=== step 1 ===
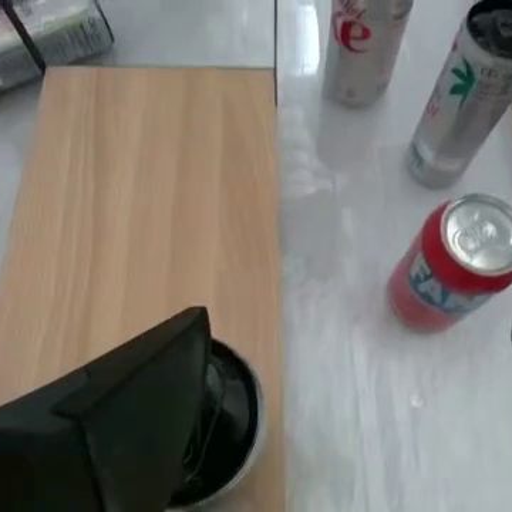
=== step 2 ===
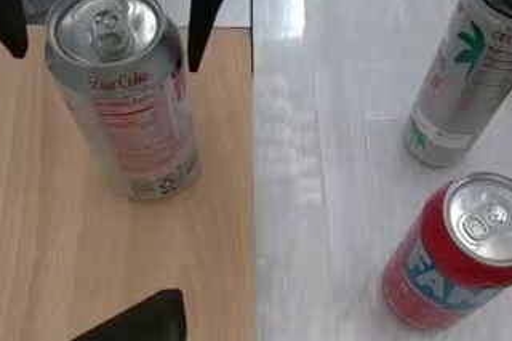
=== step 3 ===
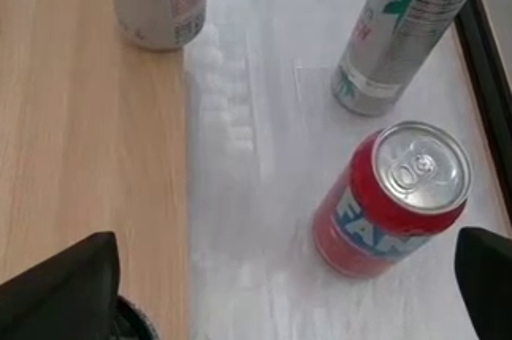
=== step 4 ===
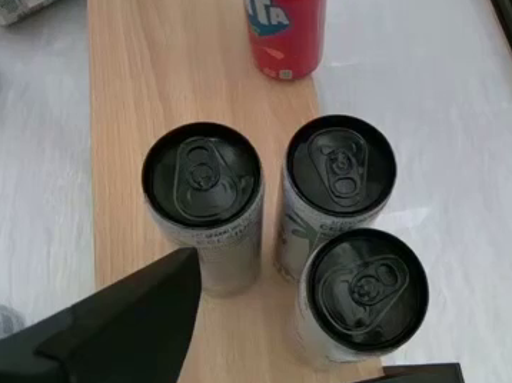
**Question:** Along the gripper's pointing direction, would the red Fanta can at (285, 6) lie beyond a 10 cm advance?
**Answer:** Yes.

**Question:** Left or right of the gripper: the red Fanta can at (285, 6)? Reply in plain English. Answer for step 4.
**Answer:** To reach the red Fanta can at (285, 6), the hand has to go left.

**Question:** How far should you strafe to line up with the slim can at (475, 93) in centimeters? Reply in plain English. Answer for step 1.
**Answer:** The left-right offset of the slim can at (475, 93) with respect to the end effector is 9.7 cm right.

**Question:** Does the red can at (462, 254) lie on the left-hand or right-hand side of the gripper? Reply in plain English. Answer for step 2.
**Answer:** To line up with the red can at (462, 254), the gripper must shift right.

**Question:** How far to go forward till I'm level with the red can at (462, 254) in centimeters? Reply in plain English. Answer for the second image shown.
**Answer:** Projected onto the approach axis, the distance from the fingertips to the red can at (462, 254) comes to 14.6 cm.

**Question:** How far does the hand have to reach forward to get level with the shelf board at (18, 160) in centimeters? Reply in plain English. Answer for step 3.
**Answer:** Moving straight along its axis, the tool tip reaches the level of the shelf board at (18, 160) after 21.8 cm.

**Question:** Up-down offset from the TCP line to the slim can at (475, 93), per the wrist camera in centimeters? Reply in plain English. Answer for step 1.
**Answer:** According to the wrist camera, the slim can at (475, 93) sits relative to the claw's center line at 4.9 cm up.

